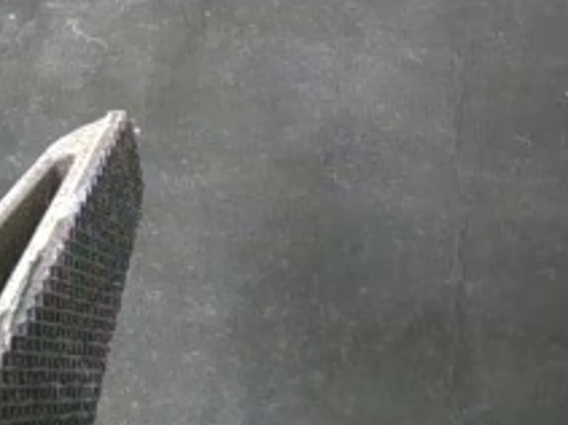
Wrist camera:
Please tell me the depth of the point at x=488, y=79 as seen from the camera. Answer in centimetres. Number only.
21.8
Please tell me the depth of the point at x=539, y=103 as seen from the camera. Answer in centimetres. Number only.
21.5
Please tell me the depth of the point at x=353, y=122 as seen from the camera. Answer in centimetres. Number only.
21.7
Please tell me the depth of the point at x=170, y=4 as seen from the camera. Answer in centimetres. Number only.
23.1
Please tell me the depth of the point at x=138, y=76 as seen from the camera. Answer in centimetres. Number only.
22.5
